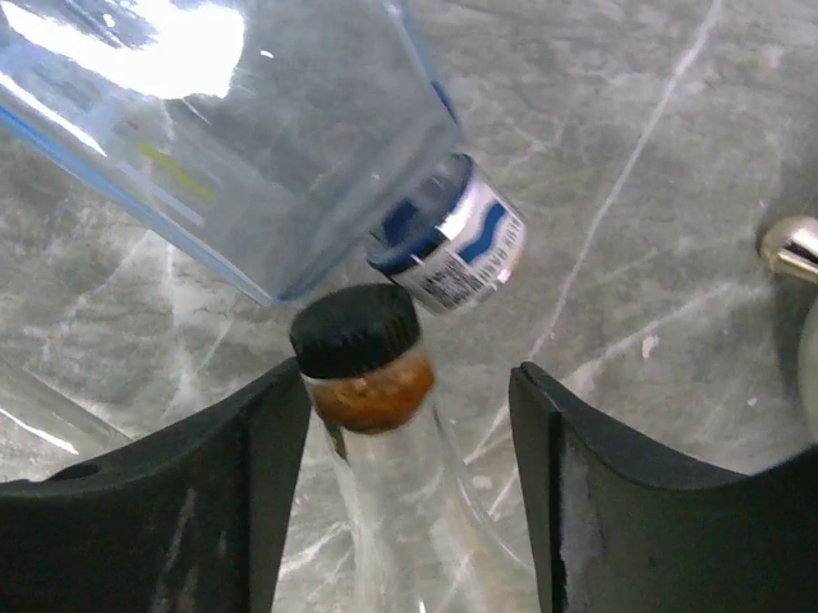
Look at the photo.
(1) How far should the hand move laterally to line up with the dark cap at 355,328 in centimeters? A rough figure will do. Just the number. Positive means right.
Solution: -1
